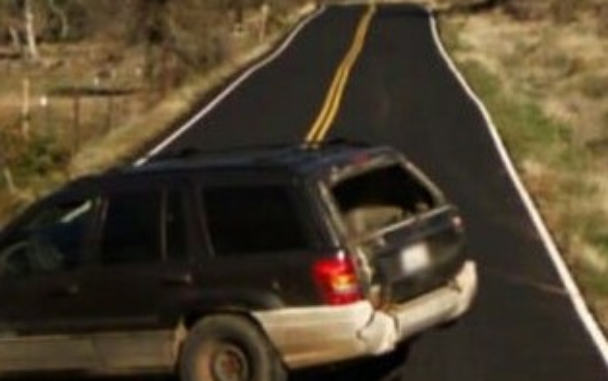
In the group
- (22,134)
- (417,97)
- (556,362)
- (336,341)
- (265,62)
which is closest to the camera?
(336,341)

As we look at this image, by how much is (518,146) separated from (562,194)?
15.7ft

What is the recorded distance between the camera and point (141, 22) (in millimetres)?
46543

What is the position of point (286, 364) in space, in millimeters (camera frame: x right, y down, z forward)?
(-113, 1131, 10733)

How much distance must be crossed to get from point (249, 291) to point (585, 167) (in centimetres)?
1754

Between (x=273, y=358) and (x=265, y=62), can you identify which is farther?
(x=265, y=62)

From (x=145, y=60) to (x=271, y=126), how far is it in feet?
60.3

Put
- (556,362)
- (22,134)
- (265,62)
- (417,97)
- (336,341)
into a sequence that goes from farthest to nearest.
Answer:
(265,62) > (417,97) > (22,134) > (556,362) > (336,341)

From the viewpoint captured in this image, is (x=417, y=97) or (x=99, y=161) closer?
(x=99, y=161)

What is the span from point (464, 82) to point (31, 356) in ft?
94.4

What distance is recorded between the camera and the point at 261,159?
11.3 metres

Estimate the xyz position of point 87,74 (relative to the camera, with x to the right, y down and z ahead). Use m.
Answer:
(-7.12, -3.81, 54.30)

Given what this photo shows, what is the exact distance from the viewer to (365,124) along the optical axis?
30316 mm

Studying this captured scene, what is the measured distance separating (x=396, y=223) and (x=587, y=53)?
137 ft

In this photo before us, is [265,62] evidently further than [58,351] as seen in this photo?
Yes

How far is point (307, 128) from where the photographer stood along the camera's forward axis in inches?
1151

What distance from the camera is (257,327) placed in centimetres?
1078

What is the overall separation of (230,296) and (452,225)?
1826mm

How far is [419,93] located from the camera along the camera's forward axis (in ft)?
119

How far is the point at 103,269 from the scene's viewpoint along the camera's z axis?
444 inches

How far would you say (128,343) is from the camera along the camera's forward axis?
36.7 ft

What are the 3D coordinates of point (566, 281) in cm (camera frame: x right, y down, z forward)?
(258, 89, 1623)

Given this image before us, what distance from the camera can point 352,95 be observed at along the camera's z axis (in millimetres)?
35682
